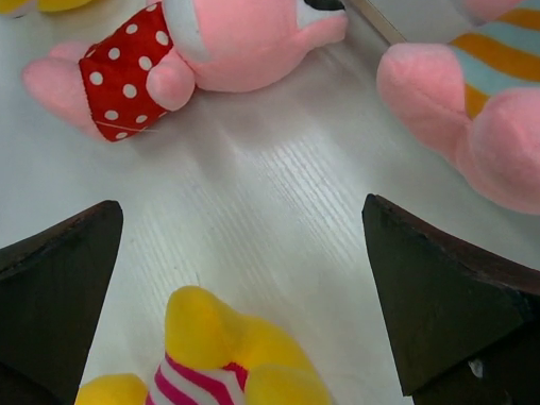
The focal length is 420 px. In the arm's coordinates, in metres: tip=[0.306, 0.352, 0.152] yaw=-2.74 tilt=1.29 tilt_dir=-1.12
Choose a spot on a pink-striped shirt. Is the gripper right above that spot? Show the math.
Pink-striped shirt: at (176, 384)
Spot straight below the gripper: (285, 263)
Offset right in the picture ~ -0.045 m
Offset up in the picture ~ -0.062 m
Picture right, in the arm's axes = (cos(yaw), sin(yaw)) = (cos(-2.74), sin(-2.74)) = (-0.920, -0.391)
Picture up, in the arm's axes = (-sin(yaw), cos(yaw)) = (0.391, -0.920)
Move = offset right * picture right + offset up * picture up = -0.045 * (-0.920, -0.391) + (-0.062) * (0.391, -0.920) = (0.017, 0.075) m
Target = tip + move = (0.306, 0.352) + (0.017, 0.075) = (0.323, 0.427) m
Length of the move = sqrt(0.017**2 + 0.075**2) = 0.077 m
Lined up (within 0.02 m)? 0.077 >= 0.02, so no
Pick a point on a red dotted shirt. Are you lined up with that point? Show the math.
Red dotted shirt: at (116, 65)
Spot straight below the gripper: (285, 263)
Offset right in the picture ~ -0.087 m
Offset up in the picture ~ 0.105 m
Picture right, in the arm's axes = (cos(yaw), sin(yaw)) = (cos(-2.74), sin(-2.74)) = (-0.920, -0.391)
Picture up, in the arm's axes = (-sin(yaw), cos(yaw)) = (0.391, -0.920)
Move = offset right * picture right + offset up * picture up = -0.087 * (-0.920, -0.391) + 0.105 * (0.391, -0.920) = (0.121, -0.063) m
Target = tip + move = (0.306, 0.352) + (0.121, -0.063) = (0.427, 0.289) m
Length of the move = sqrt(0.121**2 + (-0.063)**2) = 0.136 m
Lined up (within 0.02 m)? 0.136 >= 0.02, so no
